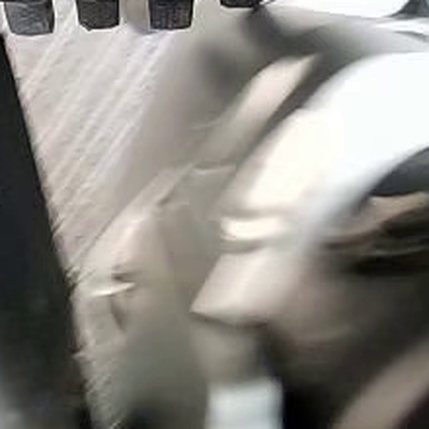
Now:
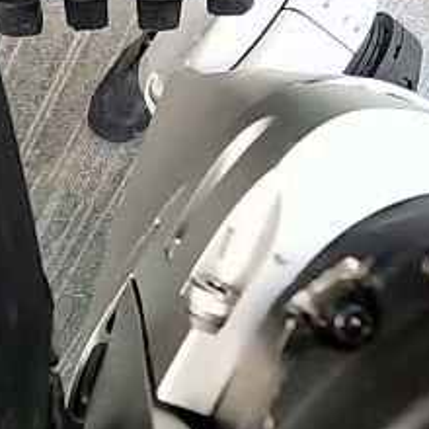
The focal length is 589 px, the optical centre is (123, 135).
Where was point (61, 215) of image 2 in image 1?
out of view
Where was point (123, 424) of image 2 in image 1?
on the gripper
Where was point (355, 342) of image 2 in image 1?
on the gripper
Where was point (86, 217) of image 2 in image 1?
out of view
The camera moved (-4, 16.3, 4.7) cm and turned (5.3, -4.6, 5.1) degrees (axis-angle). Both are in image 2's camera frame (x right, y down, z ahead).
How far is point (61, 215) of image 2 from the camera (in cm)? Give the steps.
Match in image 1: out of view, so can't triangulate
Depth ~ 64.6 cm
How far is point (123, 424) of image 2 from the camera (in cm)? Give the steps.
Match in image 1: it moves with the camera, so can't triangulate
Depth ~ 9.0 cm
